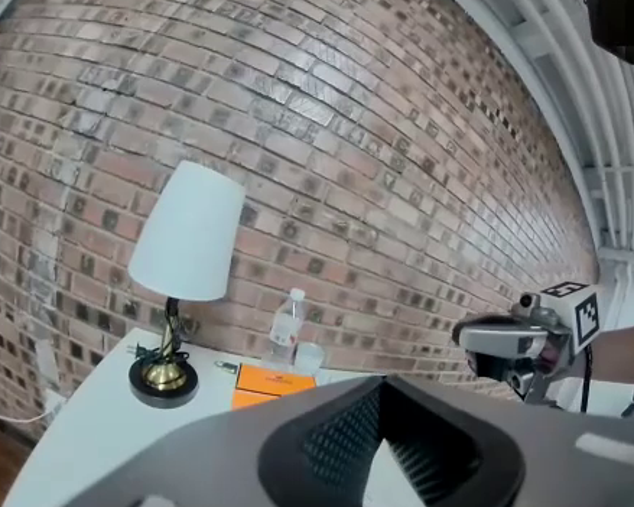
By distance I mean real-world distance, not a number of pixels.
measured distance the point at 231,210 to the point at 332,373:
540 mm
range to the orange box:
370 mm
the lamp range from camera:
298 mm
